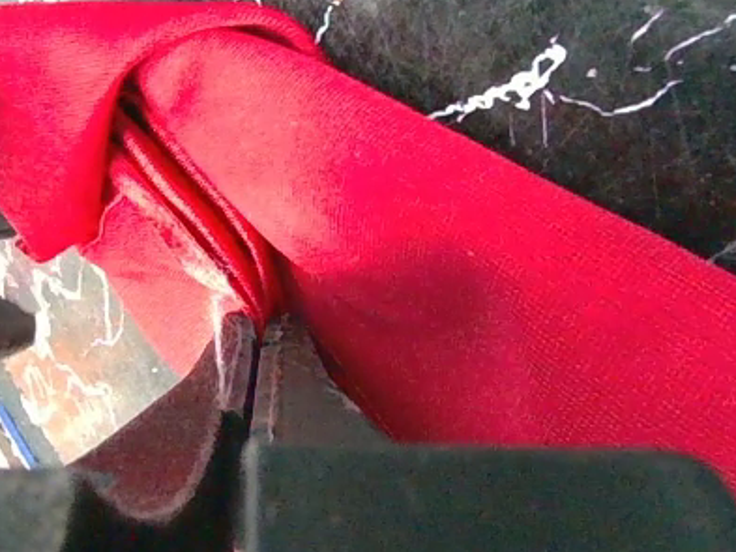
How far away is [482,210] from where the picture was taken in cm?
10.0

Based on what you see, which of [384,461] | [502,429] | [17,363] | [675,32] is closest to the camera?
[384,461]

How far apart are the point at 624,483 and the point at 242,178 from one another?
0.305 feet

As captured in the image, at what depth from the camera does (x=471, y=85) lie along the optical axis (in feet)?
0.336

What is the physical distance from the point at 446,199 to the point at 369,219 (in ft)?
0.038

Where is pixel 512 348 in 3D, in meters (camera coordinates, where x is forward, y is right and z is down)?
(0.102, 0.017, 0.009)

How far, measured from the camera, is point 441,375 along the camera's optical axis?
11.1 cm

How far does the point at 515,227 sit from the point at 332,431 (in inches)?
1.27

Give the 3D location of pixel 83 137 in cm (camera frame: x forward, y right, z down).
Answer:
(12.9, -4.7, -2.3)

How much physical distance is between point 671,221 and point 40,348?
10.69 inches

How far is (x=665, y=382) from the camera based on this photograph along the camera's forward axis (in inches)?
3.60

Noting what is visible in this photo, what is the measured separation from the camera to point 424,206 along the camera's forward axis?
0.103 m

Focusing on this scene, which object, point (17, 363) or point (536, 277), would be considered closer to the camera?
point (536, 277)

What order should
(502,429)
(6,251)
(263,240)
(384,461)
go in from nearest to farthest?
(384,461) → (502,429) → (263,240) → (6,251)

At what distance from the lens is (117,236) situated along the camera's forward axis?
0.515ft

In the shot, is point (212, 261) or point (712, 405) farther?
point (212, 261)

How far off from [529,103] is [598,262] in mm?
21

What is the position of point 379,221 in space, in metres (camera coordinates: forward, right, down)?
(0.107, 0.001, -0.007)

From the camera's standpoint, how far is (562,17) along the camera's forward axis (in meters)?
0.089

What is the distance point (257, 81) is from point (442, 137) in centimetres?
2.9

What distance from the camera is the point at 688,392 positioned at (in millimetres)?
90

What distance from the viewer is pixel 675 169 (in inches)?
3.48

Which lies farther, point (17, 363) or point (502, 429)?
point (17, 363)
